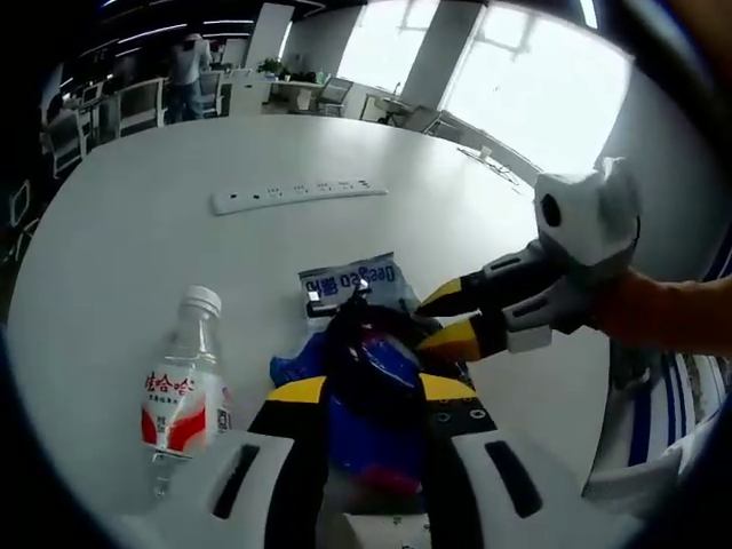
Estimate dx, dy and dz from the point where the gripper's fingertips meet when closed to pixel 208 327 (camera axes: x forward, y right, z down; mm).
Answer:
(3, -105, -14)

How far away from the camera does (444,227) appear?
40.1cm

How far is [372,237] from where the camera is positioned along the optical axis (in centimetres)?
31.0

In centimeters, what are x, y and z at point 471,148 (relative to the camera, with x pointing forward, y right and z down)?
(213.9, 103.4, -129.5)

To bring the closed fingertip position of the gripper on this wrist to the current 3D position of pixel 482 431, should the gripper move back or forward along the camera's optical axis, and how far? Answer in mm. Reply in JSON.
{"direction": "back", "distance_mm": 62}

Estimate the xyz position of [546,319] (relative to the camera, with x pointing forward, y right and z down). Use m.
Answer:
(0.116, 0.104, 0.029)

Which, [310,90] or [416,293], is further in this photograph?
[310,90]

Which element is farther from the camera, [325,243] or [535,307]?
[325,243]

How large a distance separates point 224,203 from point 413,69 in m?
3.24

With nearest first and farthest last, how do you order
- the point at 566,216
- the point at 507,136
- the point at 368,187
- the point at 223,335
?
the point at 566,216 < the point at 223,335 < the point at 368,187 < the point at 507,136

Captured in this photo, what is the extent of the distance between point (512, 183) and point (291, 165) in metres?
1.20

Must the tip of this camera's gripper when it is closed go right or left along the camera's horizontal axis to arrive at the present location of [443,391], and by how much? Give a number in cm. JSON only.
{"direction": "right", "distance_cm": 3.3}

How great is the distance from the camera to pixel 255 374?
0.491ft

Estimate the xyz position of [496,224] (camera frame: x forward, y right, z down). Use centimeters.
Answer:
(51.3, 29.5, -11.2)

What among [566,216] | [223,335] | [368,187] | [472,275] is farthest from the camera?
[368,187]

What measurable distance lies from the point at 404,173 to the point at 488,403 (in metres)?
0.50

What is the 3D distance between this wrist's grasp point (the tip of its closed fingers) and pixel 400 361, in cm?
5.6

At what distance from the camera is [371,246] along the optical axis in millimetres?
296

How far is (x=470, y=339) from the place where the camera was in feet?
0.47

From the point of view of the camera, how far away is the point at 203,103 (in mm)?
1502

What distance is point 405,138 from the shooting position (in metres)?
0.87

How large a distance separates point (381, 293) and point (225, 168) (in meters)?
0.34

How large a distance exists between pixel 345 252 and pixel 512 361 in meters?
0.24

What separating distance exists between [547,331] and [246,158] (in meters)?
0.50

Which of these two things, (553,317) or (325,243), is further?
(325,243)

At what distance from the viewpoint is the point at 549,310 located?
11.8 cm

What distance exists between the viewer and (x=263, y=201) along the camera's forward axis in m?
0.29
